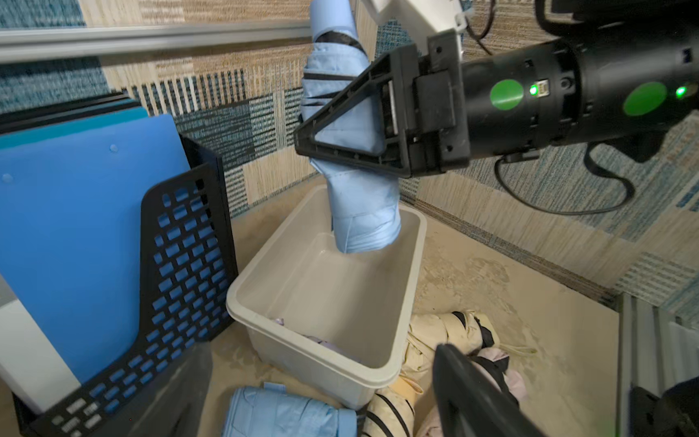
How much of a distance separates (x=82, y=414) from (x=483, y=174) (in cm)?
78.2

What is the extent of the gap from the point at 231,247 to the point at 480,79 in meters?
0.35

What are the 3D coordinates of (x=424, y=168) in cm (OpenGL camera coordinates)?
(4.1, 2.6, -15.6)

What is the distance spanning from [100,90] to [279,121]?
0.36 m

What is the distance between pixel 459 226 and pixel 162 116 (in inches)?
27.07

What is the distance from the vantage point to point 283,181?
29.76 inches

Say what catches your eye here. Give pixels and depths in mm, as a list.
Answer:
- folded light blue umbrella [362, 215]: 197 mm
- light grey storage box [314, 348]: 291 mm

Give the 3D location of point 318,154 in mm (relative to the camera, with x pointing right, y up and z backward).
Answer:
(-21, 40, -179)

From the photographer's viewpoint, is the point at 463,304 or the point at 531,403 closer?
the point at 531,403

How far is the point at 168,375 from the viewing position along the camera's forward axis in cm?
7.0

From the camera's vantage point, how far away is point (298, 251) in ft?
1.60

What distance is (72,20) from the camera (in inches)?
12.55

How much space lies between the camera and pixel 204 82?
491 mm

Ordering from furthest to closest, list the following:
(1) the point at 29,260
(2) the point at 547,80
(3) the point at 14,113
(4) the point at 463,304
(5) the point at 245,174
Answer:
(5) the point at 245,174 → (4) the point at 463,304 → (3) the point at 14,113 → (1) the point at 29,260 → (2) the point at 547,80

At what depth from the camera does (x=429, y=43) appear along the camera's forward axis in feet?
0.45

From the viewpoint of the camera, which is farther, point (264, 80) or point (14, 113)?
point (264, 80)

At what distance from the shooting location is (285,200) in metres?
0.73

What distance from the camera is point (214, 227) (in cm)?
33.8
